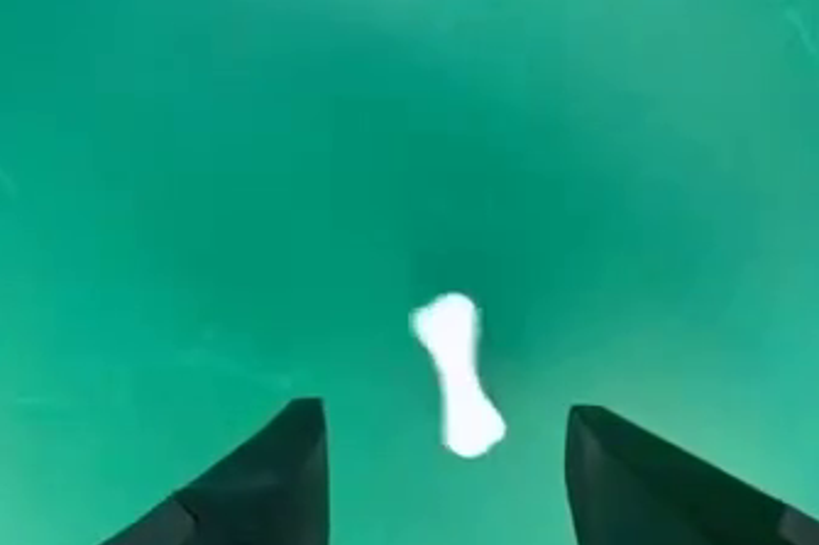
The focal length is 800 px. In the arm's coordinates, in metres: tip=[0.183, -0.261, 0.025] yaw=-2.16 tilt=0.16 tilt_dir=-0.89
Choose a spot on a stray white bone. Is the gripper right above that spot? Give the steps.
Stray white bone: at (455, 375)
Going straight down, the gripper lands at: (432, 397)
Offset right in the picture ≈ 0.004 m
Offset up in the picture ≈ 0.004 m
Picture right, in the arm's axes = (cos(yaw), sin(yaw)) = (cos(-2.16), sin(-2.16)) = (-0.556, -0.831)
Picture up, in the arm's axes = (-sin(yaw), cos(yaw)) = (0.831, -0.556)
Move = offset right × picture right + offset up × picture up = 0.004 × (-0.556, -0.831) + 0.004 × (0.831, -0.556) = (0.001, -0.006) m
Target = tip + move = (0.183, -0.261) + (0.001, -0.006) = (0.184, -0.267) m
Length of the move = √(0.001² + (-0.006)²) = 0.006 m
Lined up (within 0.02 m)? 0.006 < 0.02, so yes
